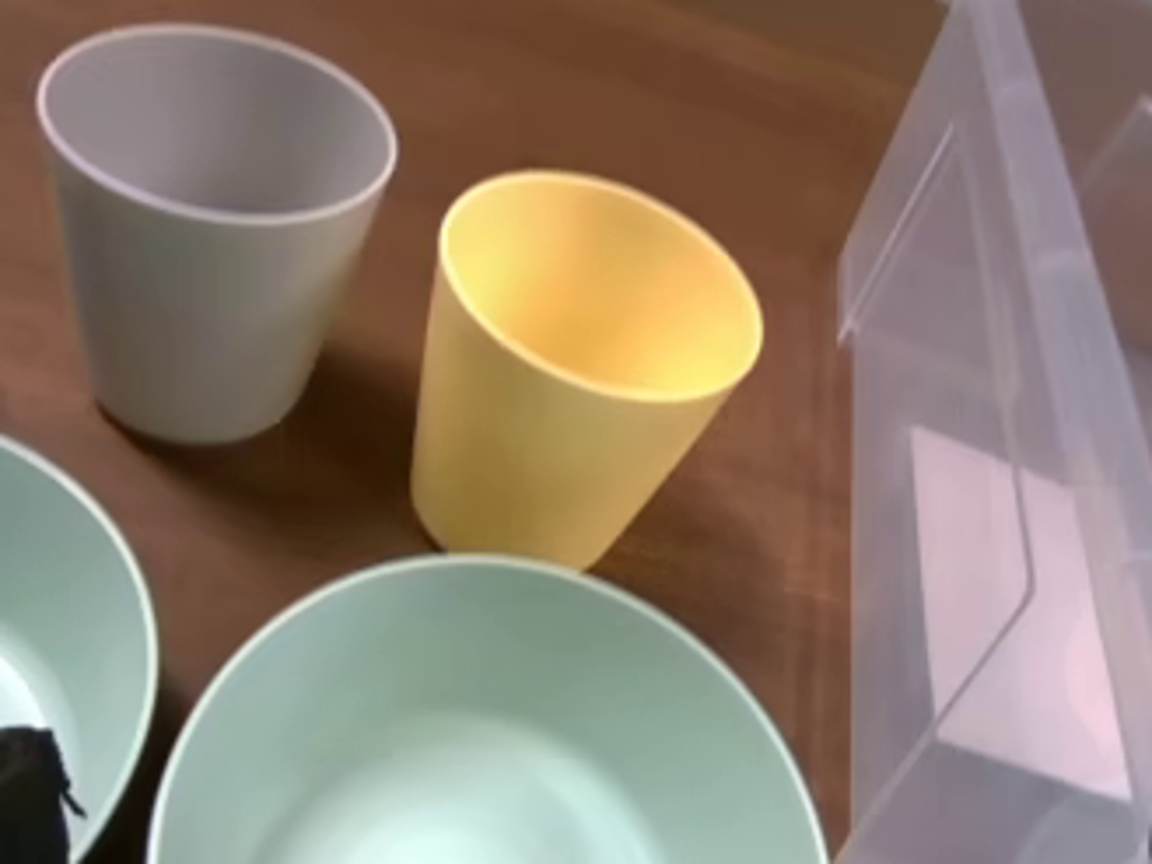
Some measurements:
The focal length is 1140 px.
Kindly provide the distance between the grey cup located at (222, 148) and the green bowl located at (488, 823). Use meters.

0.179

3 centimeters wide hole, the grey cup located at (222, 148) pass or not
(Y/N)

N

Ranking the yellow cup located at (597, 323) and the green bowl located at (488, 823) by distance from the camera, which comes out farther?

yellow cup

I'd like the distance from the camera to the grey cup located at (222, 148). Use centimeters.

29.3

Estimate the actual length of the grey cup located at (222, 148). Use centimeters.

9.9

